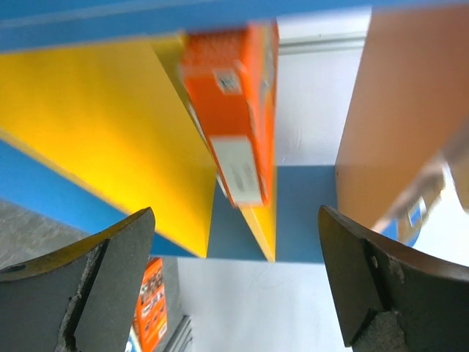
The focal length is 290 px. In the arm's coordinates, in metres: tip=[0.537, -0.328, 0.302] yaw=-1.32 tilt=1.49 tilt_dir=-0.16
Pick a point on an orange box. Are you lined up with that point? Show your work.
Orange box: at (229, 66)
Where the gripper would land, going straight down: (11, 220)
Error right in the picture ≈ -0.066 m (measured in the arm's xy plane; from this camera angle, the point appears right of the landing spot)
Error up in the picture ≈ 0.038 m
Picture right, in the arm's axes = (cos(yaw), sin(yaw)) = (cos(-1.32), sin(-1.32)) = (0.248, -0.969)
Picture up, in the arm's axes = (-sin(yaw), cos(yaw)) = (0.969, 0.248)
Move = error right × picture right + error up × picture up = -0.066 × (0.248, -0.969) + 0.038 × (0.969, 0.248) = (0.020, 0.073) m
New position = tip + move = (0.537, -0.328) + (0.020, 0.073) = (0.557, -0.255) m
Length of the move = √(0.020² + 0.073²) = 0.076 m
Lined up (within 0.02 m)? 0.076 ≥ 0.02, so no
